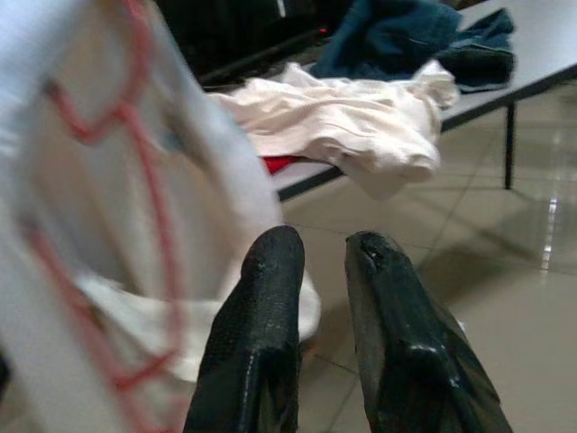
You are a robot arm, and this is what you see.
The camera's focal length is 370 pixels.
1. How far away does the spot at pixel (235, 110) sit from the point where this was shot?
~0.440 metres
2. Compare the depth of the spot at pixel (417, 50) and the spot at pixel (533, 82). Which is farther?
the spot at pixel (417, 50)
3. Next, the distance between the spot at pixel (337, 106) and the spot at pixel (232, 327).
~0.371 metres
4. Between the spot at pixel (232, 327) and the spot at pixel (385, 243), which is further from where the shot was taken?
the spot at pixel (385, 243)
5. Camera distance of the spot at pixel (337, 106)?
~0.400 metres
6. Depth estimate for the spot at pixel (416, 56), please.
~0.571 metres
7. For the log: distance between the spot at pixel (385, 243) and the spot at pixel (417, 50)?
~0.578 metres
